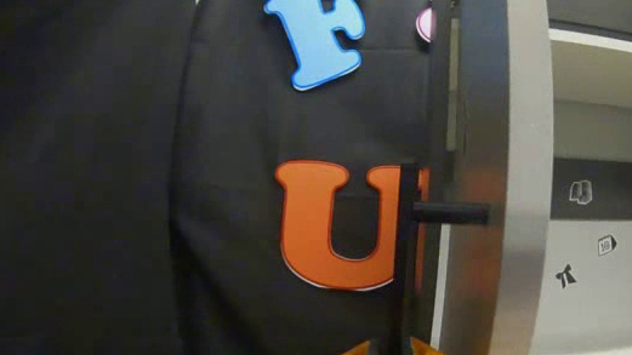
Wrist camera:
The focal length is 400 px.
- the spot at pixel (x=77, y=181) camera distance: 0.509m
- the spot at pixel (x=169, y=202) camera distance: 0.772m
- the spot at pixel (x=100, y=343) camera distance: 0.514m
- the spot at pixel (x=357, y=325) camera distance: 0.737m
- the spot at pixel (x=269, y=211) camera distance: 0.779m
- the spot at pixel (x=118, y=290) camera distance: 0.572m
